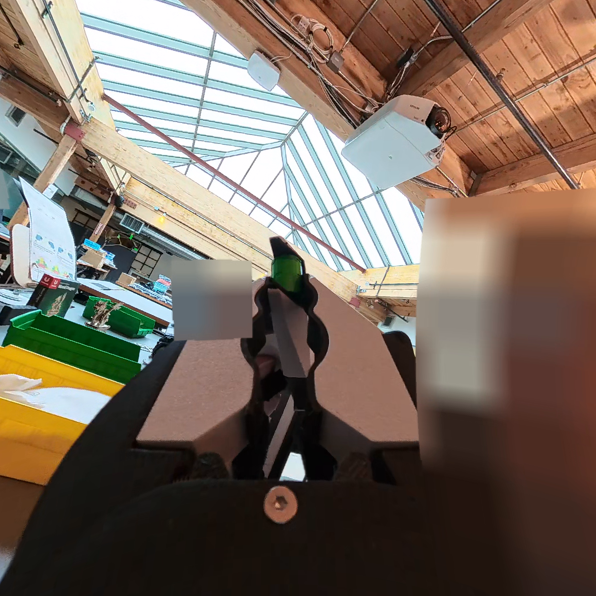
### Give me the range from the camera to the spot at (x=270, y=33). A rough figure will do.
Close to 214 cm.

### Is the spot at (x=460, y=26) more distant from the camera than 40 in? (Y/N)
Y

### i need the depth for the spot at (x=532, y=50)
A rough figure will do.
Somewhere near 196 cm.

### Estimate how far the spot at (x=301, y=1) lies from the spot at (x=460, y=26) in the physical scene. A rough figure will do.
Around 115 cm, point to point.

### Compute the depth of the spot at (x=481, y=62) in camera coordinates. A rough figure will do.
Approximately 173 cm.

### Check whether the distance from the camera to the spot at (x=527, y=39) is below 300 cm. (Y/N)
Y

